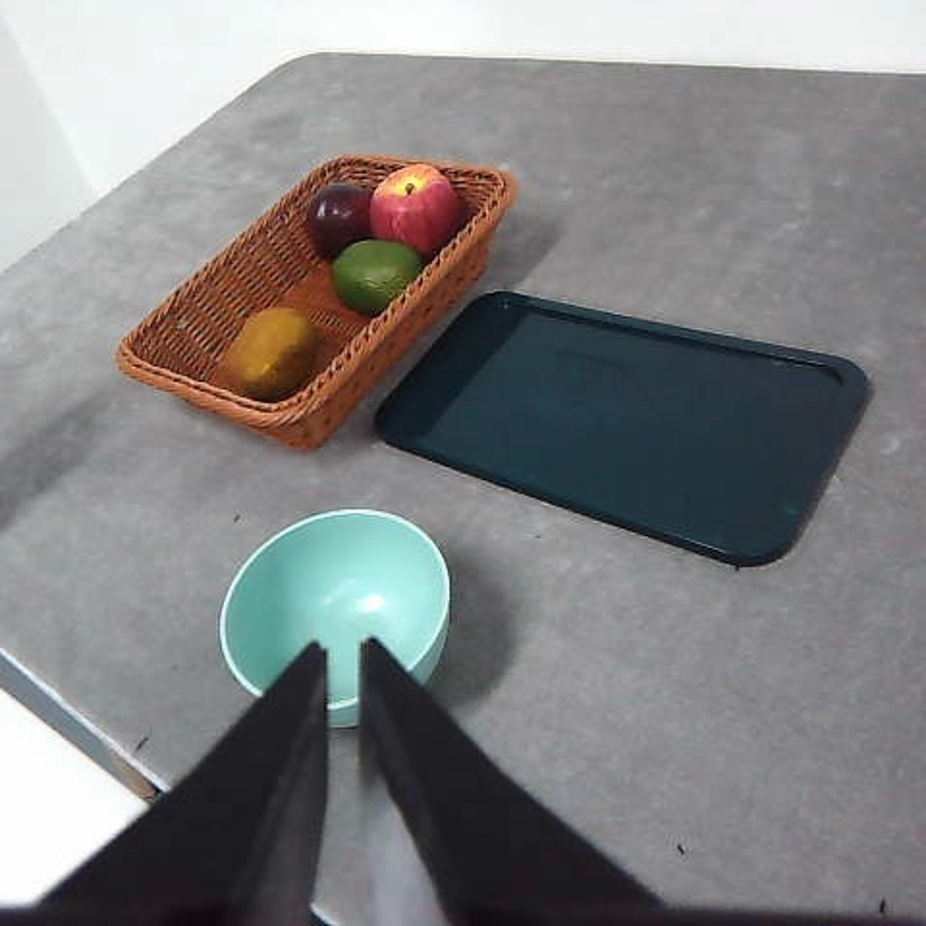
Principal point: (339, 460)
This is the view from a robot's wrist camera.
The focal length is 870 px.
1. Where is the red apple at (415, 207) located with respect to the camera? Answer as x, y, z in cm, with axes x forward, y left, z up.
64.2, -5.6, 18.7
